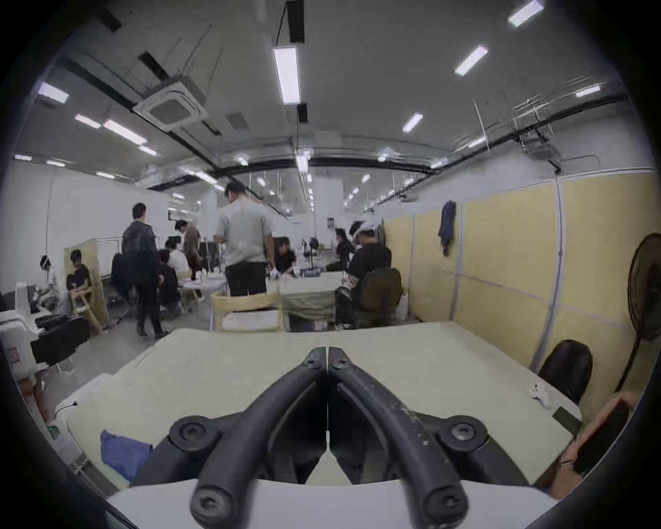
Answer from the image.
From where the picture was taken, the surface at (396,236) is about 3.35 m away.
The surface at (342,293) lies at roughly 2.04 m from the camera.
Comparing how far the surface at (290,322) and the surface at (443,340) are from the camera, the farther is the surface at (290,322).
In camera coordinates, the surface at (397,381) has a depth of 0.71 m.
